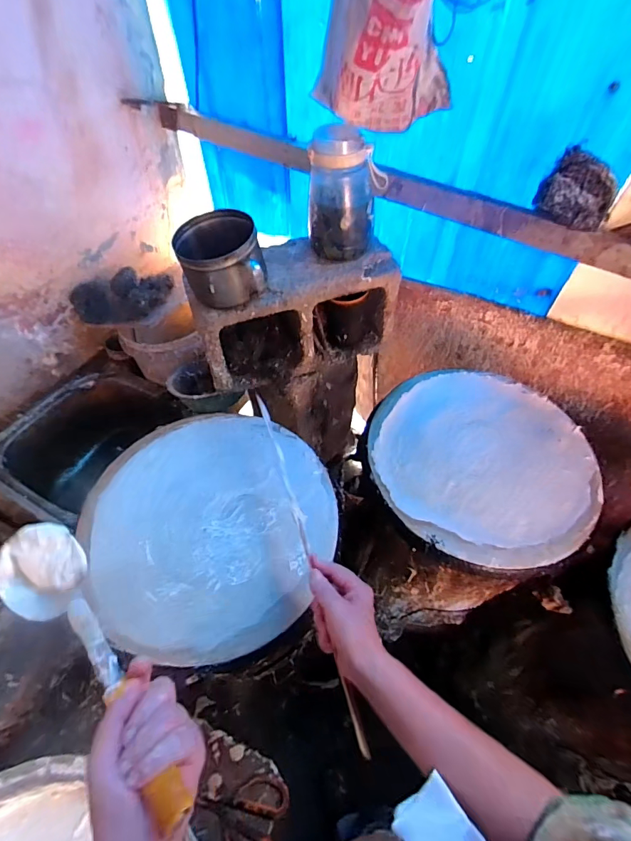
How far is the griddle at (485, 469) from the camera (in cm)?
70.8
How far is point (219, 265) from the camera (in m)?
0.64
